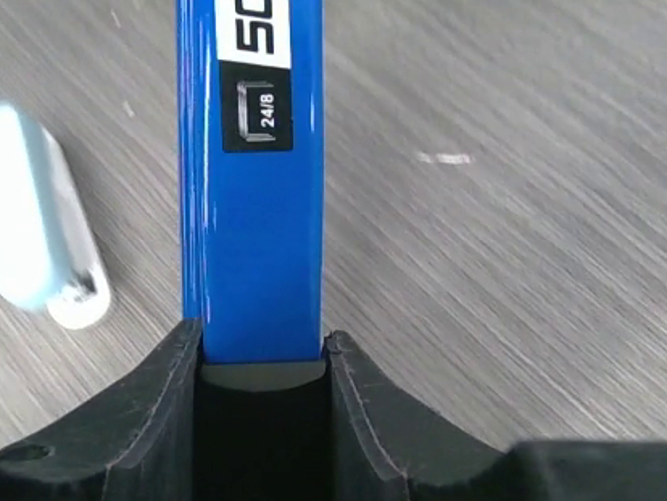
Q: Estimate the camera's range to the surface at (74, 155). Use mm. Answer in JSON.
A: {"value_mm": 313}
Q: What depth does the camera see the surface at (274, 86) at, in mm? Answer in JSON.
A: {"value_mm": 113}
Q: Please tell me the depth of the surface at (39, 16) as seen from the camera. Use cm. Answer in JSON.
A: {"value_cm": 33.8}
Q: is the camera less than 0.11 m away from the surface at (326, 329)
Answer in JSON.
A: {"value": false}
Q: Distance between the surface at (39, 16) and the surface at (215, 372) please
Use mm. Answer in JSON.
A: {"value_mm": 304}
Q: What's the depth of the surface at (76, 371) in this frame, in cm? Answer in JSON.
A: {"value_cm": 28.3}
